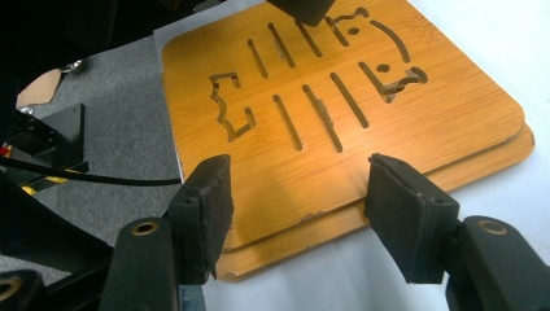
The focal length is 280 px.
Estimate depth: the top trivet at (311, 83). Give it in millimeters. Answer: Roughly 141 millimeters
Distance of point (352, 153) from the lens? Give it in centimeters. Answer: Roughly 11.9 centimeters
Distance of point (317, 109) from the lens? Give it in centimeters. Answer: Roughly 13.4 centimeters
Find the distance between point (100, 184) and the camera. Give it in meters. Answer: Roughly 0.948 meters
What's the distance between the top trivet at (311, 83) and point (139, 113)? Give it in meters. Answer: Roughly 1.097 meters
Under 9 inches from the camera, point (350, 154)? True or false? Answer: True
